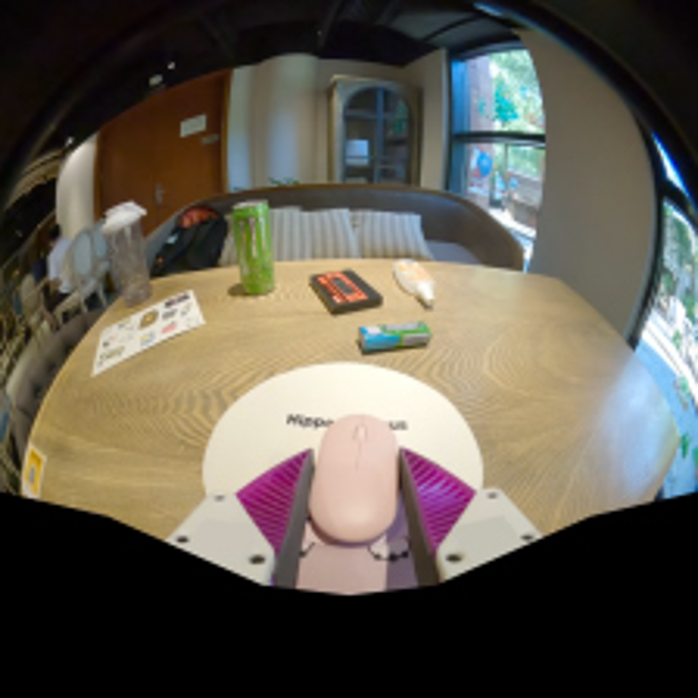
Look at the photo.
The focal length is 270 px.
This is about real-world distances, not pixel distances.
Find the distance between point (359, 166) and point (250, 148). 115 cm
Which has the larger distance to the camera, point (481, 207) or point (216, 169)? Point (216, 169)
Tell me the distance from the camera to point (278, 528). 8 cm
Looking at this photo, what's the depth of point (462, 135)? 153 cm
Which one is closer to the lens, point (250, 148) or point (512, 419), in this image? Point (512, 419)
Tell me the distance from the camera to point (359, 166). 205 cm
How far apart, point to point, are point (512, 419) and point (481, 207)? 137 cm
